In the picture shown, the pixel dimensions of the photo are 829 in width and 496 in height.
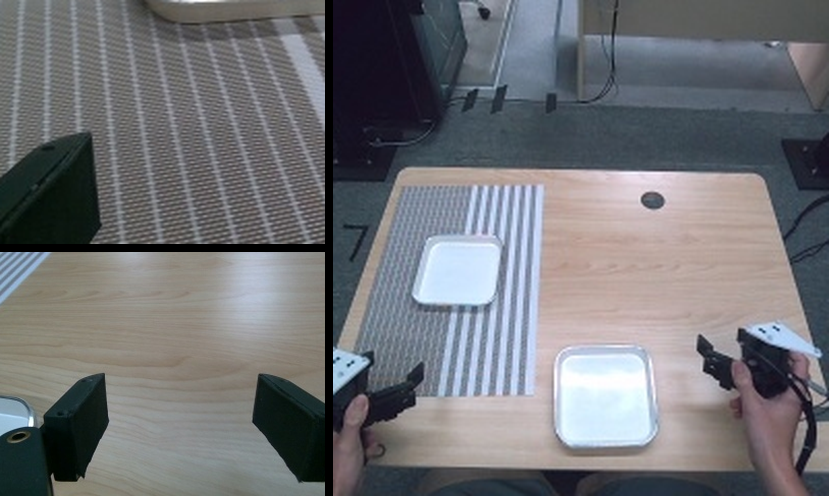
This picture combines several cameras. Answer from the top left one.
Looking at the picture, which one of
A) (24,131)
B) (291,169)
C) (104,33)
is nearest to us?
(291,169)

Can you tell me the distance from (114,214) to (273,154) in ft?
0.217

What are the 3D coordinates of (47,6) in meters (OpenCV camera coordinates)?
(-0.058, -0.060, 0.232)

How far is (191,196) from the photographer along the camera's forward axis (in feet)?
0.514

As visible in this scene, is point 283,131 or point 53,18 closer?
point 283,131

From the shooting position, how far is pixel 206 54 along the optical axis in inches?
8.04

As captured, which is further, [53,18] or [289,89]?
[53,18]

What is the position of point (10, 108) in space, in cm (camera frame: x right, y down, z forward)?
(-6.3, -0.6, 18.9)

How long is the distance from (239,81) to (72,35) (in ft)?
0.283

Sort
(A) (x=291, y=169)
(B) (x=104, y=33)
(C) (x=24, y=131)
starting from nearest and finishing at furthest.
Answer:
(A) (x=291, y=169), (C) (x=24, y=131), (B) (x=104, y=33)

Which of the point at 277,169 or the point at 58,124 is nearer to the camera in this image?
the point at 277,169

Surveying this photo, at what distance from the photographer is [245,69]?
7.72 inches

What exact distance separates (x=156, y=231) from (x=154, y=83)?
2.82 inches

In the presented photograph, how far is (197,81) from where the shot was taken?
0.193 metres

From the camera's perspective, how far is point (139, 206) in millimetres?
156

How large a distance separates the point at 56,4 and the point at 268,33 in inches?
4.41

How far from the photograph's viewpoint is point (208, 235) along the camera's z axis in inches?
5.76

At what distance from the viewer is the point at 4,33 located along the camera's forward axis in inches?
8.65

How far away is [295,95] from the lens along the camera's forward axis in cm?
18.5

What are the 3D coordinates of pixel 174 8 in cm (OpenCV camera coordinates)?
(0.7, -5.6, 21.1)

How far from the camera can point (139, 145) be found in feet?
0.567

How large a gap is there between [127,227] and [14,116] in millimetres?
72

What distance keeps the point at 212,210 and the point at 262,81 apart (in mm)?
70
